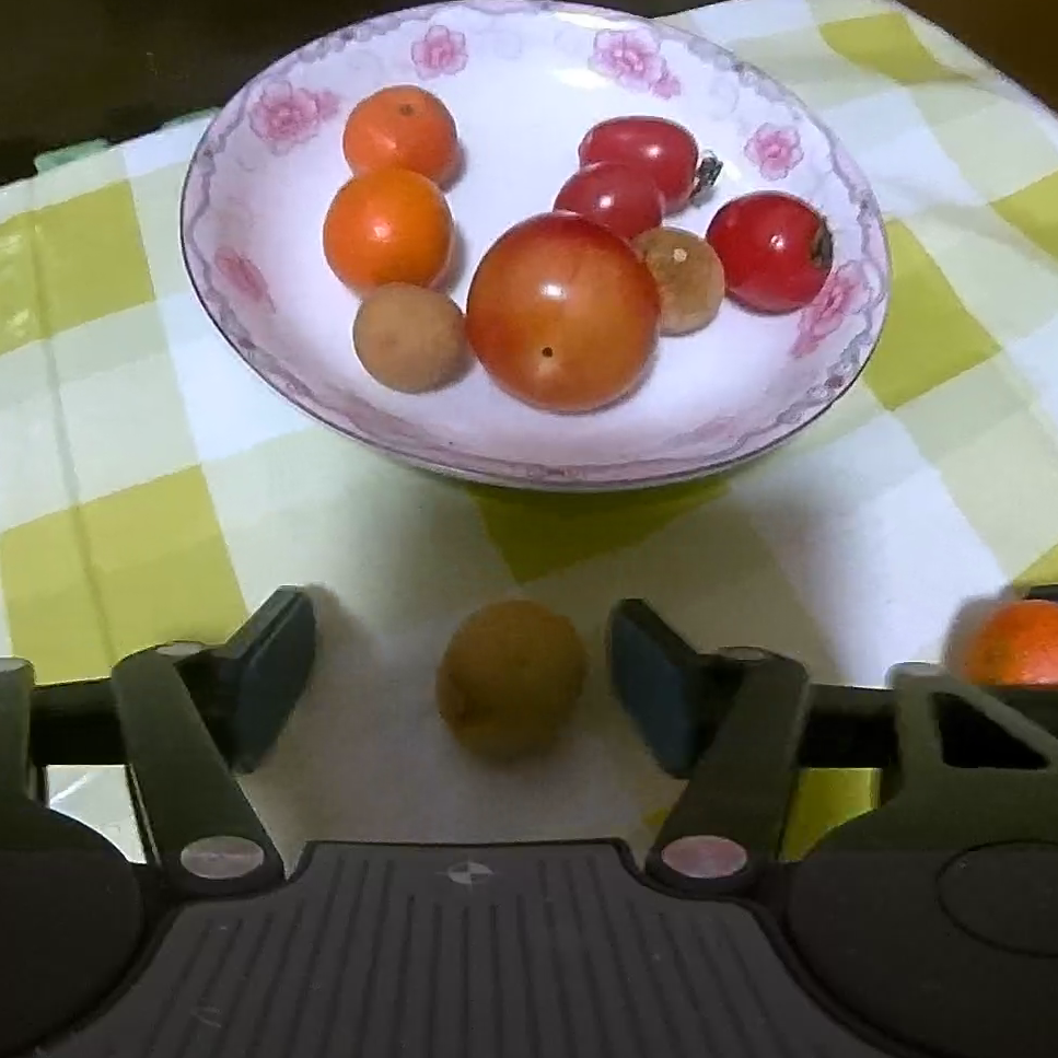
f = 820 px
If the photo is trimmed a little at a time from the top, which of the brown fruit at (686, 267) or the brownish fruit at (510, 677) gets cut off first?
the brown fruit
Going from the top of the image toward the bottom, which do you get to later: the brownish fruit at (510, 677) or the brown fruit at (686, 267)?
the brownish fruit
